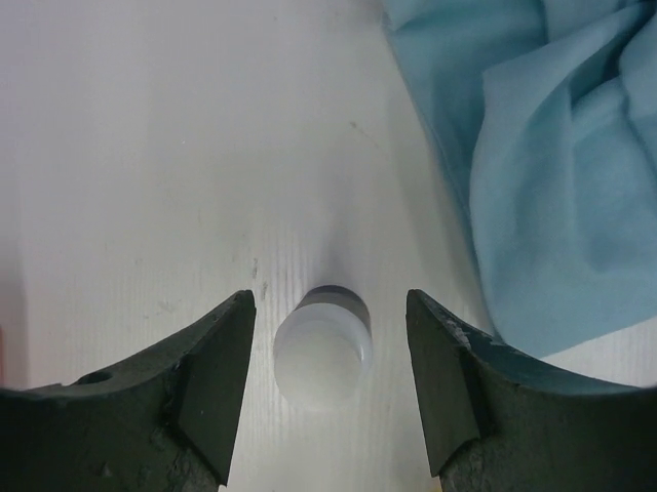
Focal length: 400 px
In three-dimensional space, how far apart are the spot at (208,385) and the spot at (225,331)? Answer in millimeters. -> ~17 mm
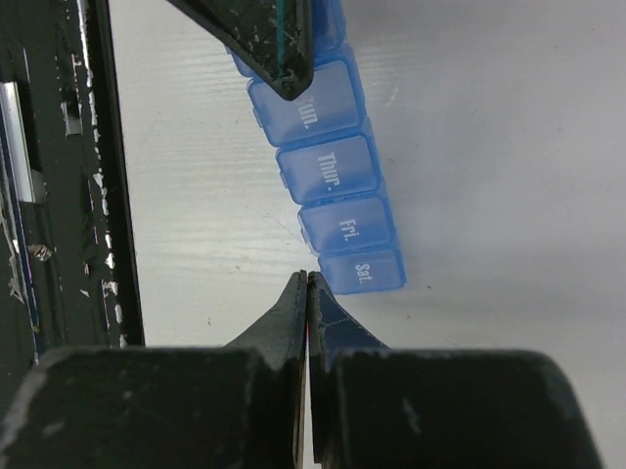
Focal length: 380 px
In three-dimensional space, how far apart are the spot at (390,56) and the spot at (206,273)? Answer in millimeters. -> ~154 mm
